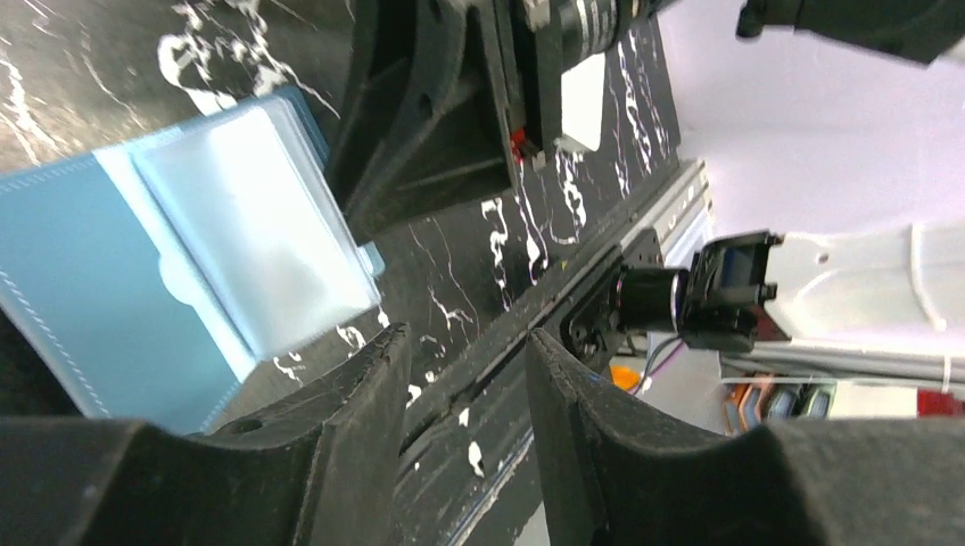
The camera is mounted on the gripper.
The axial distance from the jaws to the blue stitched card holder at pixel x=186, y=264 is 45 millimetres.
